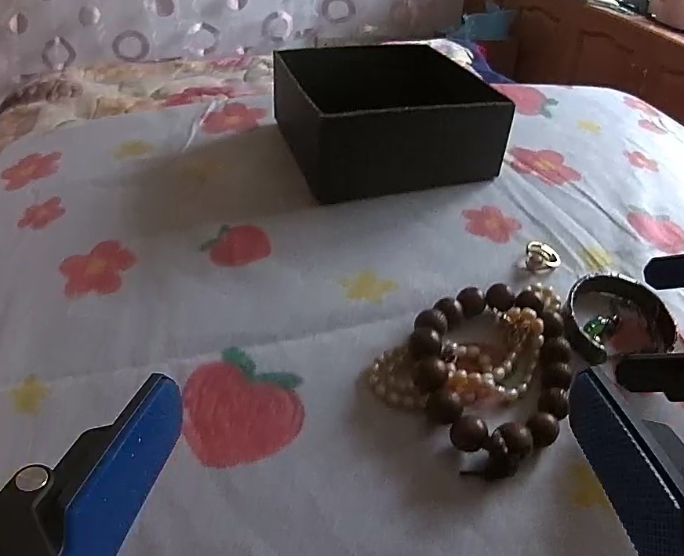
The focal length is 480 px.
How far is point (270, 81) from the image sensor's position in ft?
3.870

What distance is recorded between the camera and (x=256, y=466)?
0.160 m

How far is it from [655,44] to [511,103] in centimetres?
142.3

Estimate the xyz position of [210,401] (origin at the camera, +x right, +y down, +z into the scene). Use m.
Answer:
(-0.051, 0.049, 0.180)

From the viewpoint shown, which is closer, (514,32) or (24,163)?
(24,163)

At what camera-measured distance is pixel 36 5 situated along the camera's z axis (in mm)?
1467

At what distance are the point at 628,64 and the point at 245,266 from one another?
1.638m

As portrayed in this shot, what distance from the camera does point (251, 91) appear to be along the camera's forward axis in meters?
1.127

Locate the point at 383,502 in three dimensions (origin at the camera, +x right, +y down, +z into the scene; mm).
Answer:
(13, 76, 151)

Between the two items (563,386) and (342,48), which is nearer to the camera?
(563,386)

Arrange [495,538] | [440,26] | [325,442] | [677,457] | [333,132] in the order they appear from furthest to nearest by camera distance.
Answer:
[440,26], [333,132], [325,442], [495,538], [677,457]

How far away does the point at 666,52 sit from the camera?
114.5cm

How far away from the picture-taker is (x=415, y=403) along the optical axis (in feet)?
0.592

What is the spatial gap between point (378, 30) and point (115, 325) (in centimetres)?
218.0

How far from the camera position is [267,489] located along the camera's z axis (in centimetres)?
15.4

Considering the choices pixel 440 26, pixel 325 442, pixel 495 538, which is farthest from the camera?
pixel 440 26

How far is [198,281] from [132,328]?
0.134ft

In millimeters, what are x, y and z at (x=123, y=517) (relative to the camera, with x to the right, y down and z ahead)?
(-43, 48, 80)

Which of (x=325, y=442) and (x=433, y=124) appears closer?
(x=325, y=442)

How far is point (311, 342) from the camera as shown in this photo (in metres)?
0.204

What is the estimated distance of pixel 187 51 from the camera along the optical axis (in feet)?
6.103

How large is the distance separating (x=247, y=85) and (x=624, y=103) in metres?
0.947

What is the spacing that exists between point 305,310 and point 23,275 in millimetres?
161
